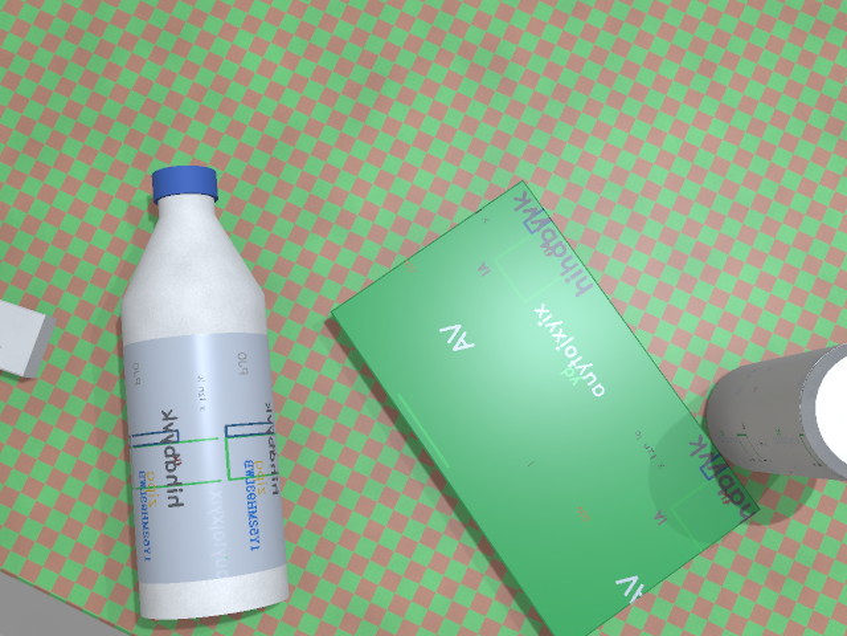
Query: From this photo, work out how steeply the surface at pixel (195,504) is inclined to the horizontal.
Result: About 2°.
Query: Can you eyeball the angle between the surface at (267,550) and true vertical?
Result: About 31°.
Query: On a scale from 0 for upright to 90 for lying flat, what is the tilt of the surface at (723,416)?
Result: About 0°.
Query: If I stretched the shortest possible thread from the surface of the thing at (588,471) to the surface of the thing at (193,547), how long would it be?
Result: About 1.2 inches.
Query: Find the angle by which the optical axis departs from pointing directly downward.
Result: About 7°.
